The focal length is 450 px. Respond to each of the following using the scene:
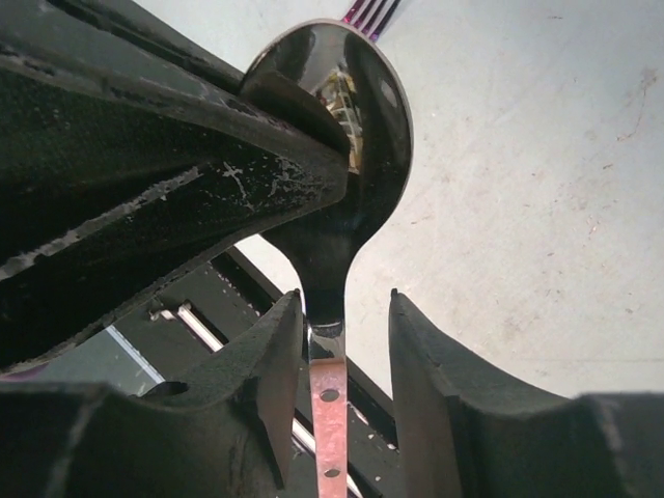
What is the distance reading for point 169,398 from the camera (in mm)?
65

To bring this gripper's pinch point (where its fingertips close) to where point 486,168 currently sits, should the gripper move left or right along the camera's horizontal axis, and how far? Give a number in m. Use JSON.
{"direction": "right", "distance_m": 0.096}

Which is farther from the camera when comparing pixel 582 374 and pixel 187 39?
pixel 582 374

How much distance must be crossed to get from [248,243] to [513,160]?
0.201 meters

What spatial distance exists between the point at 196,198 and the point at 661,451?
8.3cm

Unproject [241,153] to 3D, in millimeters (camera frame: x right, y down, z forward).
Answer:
(-18, -19, 88)

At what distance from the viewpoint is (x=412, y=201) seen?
1.002 ft

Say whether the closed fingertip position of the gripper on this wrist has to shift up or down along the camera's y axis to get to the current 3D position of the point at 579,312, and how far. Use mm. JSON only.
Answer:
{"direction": "down", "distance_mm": 25}

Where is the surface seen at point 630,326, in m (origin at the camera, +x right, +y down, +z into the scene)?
(0.193, 0.050, 0.279)

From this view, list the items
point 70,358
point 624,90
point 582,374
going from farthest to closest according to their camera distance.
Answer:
point 70,358, point 582,374, point 624,90

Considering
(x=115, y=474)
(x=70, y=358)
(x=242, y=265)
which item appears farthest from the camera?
(x=70, y=358)

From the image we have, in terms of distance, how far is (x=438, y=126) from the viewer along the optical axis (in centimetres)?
28.9

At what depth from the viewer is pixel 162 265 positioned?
0.097 m

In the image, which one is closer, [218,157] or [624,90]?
[218,157]

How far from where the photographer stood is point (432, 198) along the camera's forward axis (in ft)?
0.987

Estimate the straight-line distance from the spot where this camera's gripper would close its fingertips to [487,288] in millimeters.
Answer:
184

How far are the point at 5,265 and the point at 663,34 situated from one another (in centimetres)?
31.6

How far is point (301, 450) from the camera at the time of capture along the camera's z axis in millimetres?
375

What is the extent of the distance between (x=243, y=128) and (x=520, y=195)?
0.244 meters

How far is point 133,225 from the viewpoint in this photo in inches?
3.52

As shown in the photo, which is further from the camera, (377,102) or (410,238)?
(410,238)

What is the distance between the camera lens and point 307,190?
10.4 centimetres

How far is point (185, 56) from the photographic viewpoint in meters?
0.081

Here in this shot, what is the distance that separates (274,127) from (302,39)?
17 mm

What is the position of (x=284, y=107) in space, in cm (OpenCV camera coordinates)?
(-1.0, -2.9, 9.2)

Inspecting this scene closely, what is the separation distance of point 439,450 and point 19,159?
7.6cm

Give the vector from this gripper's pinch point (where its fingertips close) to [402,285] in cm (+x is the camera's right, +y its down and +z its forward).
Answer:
(4.6, 0.9, 17.2)
